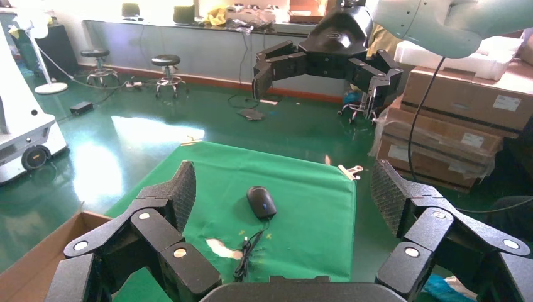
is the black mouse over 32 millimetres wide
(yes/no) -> Yes
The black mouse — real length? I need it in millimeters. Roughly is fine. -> Roughly 92 millimetres
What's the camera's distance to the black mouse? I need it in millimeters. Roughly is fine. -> Roughly 681 millimetres
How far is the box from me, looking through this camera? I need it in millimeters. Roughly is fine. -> Roughly 512 millimetres
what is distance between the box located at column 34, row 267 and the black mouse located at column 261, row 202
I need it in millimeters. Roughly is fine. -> Roughly 467 millimetres
